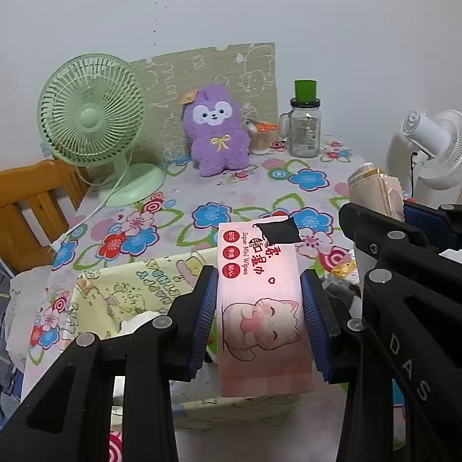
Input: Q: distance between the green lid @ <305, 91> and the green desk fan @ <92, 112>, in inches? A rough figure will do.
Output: 18 inches
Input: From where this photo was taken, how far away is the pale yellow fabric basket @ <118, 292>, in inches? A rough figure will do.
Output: 10 inches
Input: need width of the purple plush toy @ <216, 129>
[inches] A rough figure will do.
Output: 5 inches
